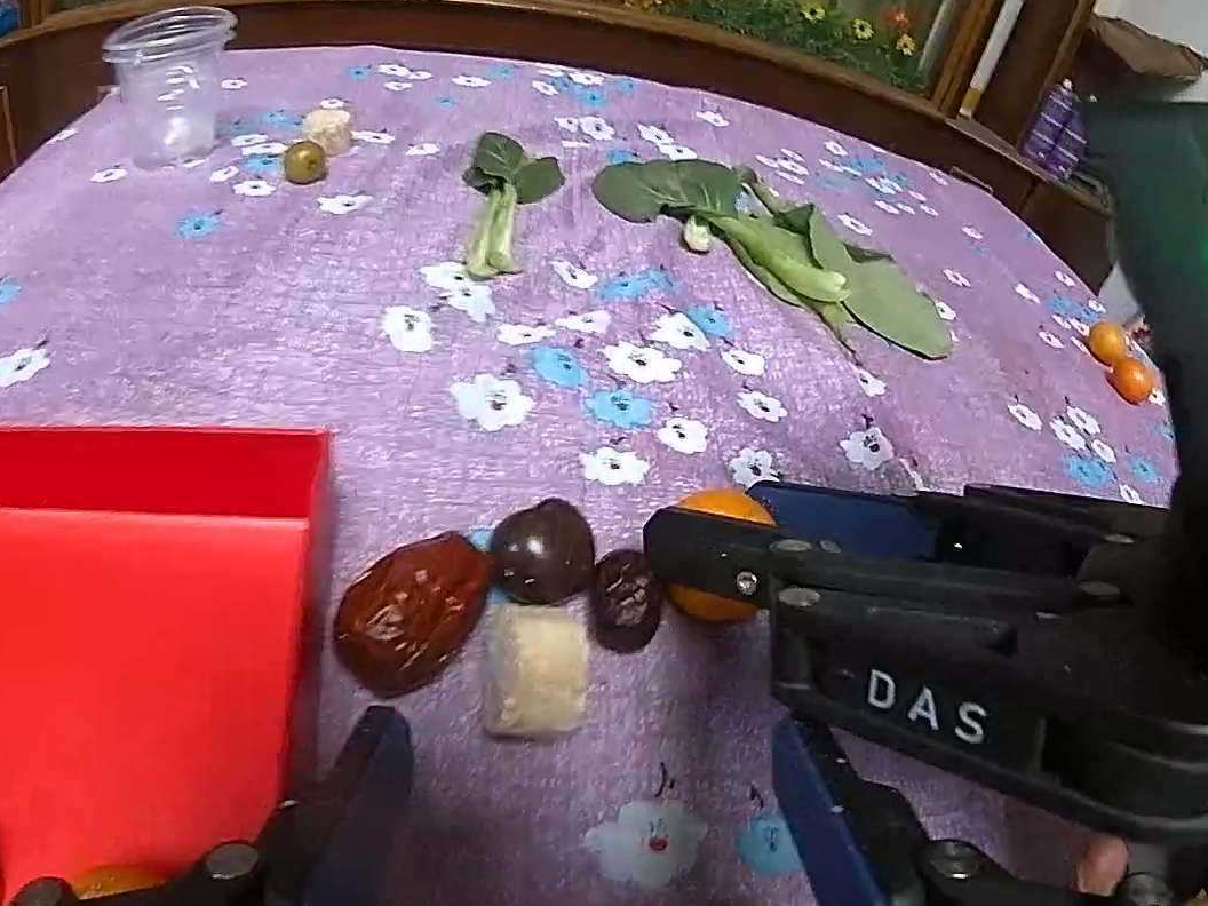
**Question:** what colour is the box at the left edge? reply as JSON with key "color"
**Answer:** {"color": "red"}

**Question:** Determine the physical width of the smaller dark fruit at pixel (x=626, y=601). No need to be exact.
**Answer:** 2 cm

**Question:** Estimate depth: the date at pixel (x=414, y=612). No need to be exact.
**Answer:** 15 cm

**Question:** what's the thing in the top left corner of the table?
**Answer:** It's a clear plastic cup.

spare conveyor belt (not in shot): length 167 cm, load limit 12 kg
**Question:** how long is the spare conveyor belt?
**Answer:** The spare conveyor belt is 167 cm long.

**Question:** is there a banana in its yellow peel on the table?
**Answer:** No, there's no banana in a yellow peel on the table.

